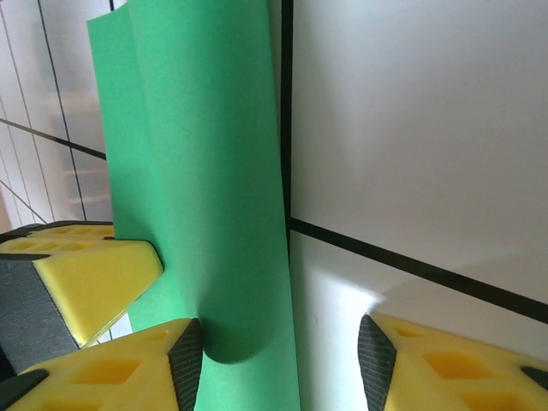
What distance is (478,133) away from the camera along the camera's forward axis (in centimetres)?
6.3

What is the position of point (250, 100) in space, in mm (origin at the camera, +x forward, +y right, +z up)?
(80, -6, 26)

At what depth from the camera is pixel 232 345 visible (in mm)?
97

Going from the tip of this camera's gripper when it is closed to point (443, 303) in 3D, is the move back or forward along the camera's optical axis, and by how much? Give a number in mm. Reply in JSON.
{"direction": "back", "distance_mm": 17}

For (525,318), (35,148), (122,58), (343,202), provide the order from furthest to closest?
(35,148) → (122,58) → (343,202) → (525,318)

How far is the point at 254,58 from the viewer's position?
7.9 cm

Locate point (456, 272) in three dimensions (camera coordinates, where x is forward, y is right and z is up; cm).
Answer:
(7.2, 3.9, -1.4)

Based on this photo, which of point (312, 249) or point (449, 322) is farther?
point (312, 249)

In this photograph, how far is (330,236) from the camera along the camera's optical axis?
0.09 meters

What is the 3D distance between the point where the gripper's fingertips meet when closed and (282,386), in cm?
2.5

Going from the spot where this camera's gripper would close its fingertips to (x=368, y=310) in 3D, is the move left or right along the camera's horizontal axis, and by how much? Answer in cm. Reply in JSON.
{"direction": "right", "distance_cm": 2.4}

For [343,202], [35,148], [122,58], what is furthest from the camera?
[35,148]

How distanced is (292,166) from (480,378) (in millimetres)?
65

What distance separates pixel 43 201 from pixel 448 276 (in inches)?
15.05

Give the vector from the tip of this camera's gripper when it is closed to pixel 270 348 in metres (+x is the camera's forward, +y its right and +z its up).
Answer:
(0.007, -0.003, -0.007)

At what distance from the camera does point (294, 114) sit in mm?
91

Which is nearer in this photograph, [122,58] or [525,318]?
[525,318]

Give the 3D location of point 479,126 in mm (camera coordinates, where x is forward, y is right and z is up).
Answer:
(62, 38, 15)

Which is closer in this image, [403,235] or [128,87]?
[403,235]

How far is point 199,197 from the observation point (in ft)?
0.28

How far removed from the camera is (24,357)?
123 millimetres

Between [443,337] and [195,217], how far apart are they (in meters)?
0.07

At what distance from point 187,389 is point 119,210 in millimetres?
85

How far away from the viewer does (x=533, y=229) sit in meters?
0.06

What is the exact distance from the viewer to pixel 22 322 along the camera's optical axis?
0.394 feet

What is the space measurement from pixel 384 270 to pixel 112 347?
66mm

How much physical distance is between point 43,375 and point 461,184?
89 mm
